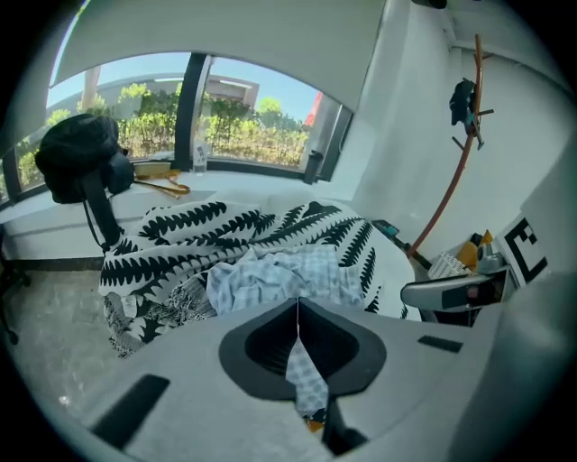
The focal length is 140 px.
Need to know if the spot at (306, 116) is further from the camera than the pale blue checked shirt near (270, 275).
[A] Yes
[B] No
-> [A]
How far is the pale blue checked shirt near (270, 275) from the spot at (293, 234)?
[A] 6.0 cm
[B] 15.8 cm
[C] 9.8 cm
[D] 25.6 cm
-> [B]
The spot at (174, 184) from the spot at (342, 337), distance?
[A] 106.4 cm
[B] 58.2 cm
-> [B]
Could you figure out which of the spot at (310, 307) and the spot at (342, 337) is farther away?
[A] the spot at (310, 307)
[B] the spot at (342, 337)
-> [A]
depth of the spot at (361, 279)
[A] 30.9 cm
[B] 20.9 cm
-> [A]
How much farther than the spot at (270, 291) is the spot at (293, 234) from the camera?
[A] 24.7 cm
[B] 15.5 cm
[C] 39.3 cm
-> [B]
